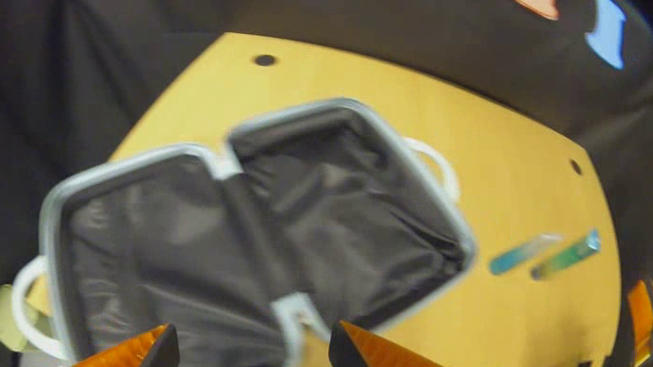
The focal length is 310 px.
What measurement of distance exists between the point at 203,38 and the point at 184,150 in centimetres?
58.3

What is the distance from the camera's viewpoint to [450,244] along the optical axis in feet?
1.128

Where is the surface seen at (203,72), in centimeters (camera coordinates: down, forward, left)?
(-26.7, 54.5, 23.7)

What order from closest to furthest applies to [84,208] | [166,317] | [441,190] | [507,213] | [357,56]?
[166,317] → [84,208] → [441,190] → [507,213] → [357,56]

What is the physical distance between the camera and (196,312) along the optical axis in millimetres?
229

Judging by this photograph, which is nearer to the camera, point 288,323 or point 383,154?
point 288,323

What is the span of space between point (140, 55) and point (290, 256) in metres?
0.828

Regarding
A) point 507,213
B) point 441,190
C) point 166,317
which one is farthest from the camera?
point 507,213

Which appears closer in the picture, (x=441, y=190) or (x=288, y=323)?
(x=288, y=323)

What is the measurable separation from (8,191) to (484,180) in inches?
42.70

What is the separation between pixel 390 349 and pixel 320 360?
201mm

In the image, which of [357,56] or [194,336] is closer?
[194,336]

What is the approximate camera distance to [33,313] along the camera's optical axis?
17.97 inches

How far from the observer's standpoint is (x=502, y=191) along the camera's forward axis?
49.8 cm

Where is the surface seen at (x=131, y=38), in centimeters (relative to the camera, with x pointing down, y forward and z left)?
(-49.3, 63.3, 51.0)

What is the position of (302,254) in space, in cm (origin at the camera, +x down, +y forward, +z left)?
(9.2, 33.7, 2.6)

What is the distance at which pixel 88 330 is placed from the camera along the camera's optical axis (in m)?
0.189

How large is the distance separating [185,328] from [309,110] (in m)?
0.334

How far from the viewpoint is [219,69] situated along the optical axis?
556 mm

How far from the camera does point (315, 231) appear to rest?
361 mm

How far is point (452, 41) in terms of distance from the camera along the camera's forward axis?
561 mm

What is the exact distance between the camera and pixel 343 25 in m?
0.593

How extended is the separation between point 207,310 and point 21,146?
0.733 m
